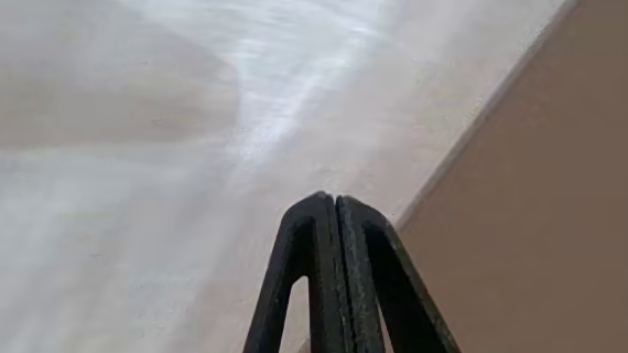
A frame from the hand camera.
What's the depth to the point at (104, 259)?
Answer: 5.6 inches
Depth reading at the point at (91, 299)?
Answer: 5.8 inches
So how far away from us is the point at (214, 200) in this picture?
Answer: 5.7 inches
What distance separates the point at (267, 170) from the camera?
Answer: 5.8 inches
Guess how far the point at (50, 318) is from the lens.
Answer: 5.7 inches
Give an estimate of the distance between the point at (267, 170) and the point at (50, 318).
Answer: 2.2 inches
